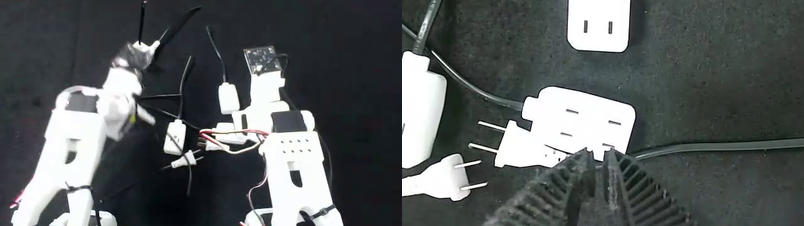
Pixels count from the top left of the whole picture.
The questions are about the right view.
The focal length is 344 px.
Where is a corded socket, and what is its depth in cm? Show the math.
Location: (406, 118)
Opposite edges: (412, 52), (412, 166)
Size in pixels = 166 − 52 = 114 px
True size ≈ 5.7 cm
Distance from the camera = focal length × true size / size in pixels = 344 × 5.7 / 114 = 17.2 cm
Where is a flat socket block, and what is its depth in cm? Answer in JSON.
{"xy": [583, 122], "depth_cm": 17.1}
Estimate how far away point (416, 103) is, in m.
0.17
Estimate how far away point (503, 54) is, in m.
0.18
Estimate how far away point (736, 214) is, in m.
0.19
